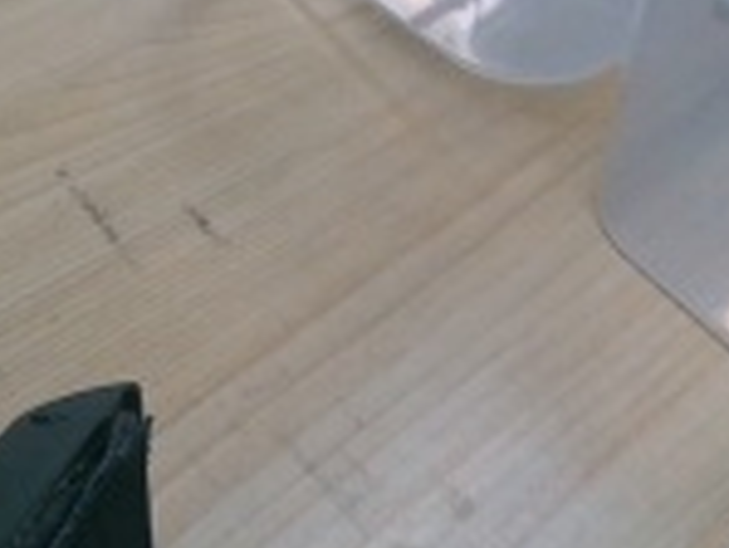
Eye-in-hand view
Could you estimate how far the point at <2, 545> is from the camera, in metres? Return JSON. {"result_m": 0.071}
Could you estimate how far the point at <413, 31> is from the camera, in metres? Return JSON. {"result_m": 0.317}
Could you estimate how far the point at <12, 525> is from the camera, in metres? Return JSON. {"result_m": 0.074}
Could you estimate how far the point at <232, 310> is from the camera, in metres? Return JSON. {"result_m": 0.260}
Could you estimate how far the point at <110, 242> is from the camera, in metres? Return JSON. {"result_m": 0.272}
